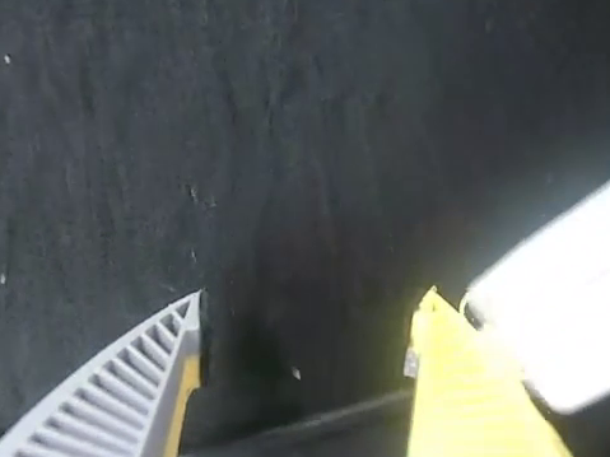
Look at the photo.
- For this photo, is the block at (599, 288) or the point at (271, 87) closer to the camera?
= block at (599, 288)
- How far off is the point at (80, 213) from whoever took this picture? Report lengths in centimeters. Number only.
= 13.6
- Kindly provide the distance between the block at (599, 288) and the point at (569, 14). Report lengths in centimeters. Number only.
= 6.8
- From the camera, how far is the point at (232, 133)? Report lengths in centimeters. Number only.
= 13.8
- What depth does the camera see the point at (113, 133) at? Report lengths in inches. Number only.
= 5.4
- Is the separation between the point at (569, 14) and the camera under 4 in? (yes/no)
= No.
